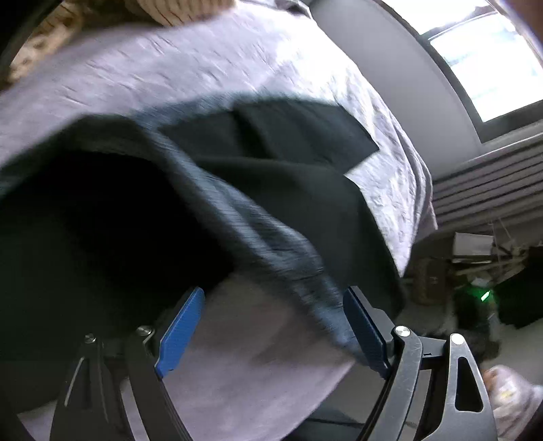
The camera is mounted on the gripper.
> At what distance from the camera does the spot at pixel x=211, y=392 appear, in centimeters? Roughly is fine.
13
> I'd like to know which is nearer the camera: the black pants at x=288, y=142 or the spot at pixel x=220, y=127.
spot at pixel x=220, y=127
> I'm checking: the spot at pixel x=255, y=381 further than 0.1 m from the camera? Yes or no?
Yes
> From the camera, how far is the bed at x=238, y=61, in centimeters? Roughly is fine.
21
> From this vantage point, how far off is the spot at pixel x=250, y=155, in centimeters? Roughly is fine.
20
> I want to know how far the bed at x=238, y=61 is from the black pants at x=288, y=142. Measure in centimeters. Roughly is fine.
14
